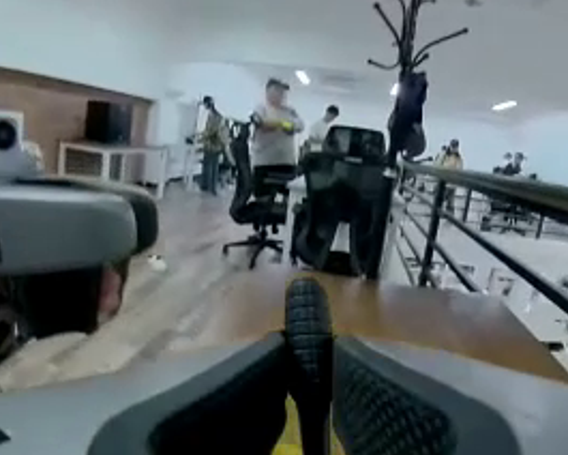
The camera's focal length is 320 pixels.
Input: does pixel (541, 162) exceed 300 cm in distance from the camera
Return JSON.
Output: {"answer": true}
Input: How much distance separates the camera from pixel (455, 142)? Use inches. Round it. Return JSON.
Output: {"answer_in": 203}
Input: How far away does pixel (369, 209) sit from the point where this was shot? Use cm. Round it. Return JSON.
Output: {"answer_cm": 183}
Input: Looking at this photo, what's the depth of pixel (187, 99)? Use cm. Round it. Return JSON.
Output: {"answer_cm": 537}
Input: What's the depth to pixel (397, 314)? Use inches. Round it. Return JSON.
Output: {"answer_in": 24}
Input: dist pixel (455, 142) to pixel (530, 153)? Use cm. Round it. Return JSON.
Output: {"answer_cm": 159}
